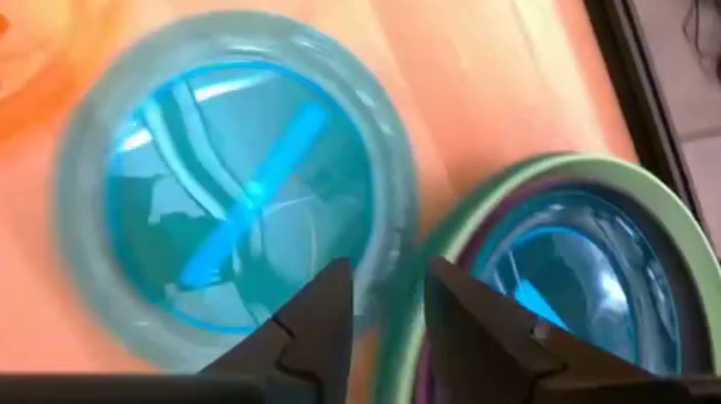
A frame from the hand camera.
Input: Looking at the image, does the cyan plate at 234,191 sit to the right of the end effector? Answer yes or no.
Output: no
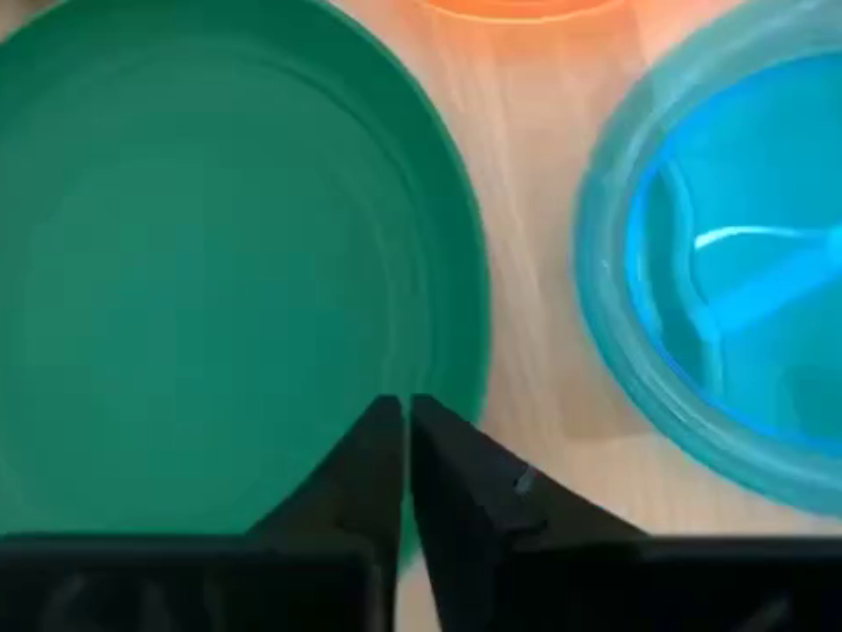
Input: Looking at the image, does the cyan-blue plate at 765,281 sit to the right of the end effector? Answer yes or no.
Output: yes
